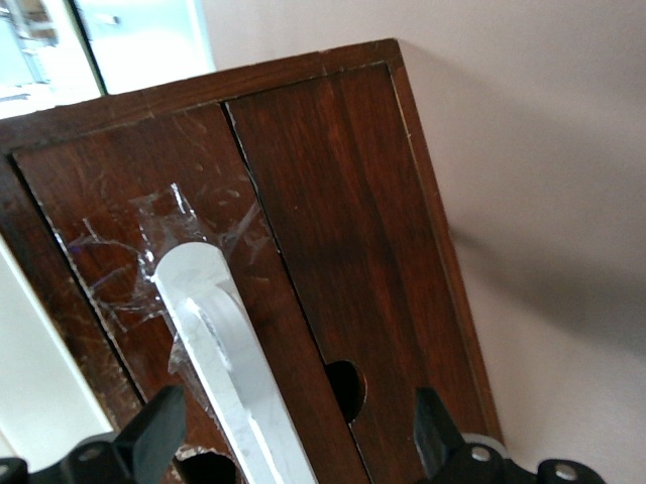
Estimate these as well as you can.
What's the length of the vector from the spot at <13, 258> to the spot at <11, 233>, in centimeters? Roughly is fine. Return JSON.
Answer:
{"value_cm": 1}
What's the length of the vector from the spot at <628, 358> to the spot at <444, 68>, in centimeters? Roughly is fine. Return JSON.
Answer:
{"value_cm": 18}
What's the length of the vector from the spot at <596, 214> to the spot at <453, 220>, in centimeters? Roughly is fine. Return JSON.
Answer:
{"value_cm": 8}
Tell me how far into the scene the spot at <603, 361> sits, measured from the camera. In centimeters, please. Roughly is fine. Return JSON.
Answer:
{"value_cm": 21}
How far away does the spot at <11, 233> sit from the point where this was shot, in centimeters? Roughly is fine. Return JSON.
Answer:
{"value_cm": 14}
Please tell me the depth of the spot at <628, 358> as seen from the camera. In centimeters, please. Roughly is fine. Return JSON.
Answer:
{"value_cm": 19}
